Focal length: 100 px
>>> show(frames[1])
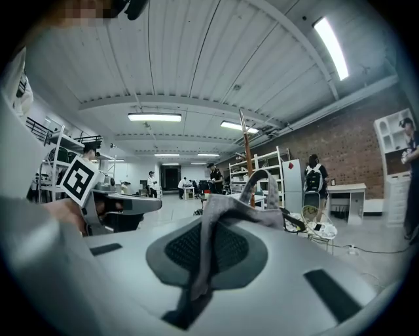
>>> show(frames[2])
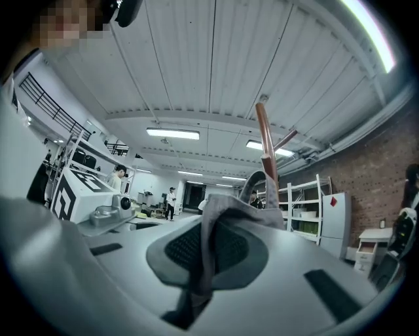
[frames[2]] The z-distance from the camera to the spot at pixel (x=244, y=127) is 5 feet.
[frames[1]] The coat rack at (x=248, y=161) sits 2 feet from the camera.
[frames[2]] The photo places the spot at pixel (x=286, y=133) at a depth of 5 feet.
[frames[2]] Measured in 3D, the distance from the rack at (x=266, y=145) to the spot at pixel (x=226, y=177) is 13 feet.
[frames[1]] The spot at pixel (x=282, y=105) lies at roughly 6 feet from the camera.
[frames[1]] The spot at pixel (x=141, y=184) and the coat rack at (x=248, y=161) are 18 feet apart.
